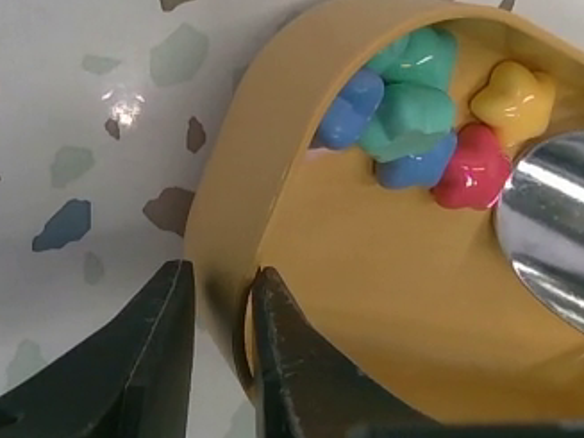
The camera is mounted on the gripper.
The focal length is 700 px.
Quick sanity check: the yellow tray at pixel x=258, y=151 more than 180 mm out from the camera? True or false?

False

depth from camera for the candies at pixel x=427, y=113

152 mm

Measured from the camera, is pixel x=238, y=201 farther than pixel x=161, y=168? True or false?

False

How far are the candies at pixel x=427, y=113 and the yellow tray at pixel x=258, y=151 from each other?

41 mm

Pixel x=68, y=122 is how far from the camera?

150 mm

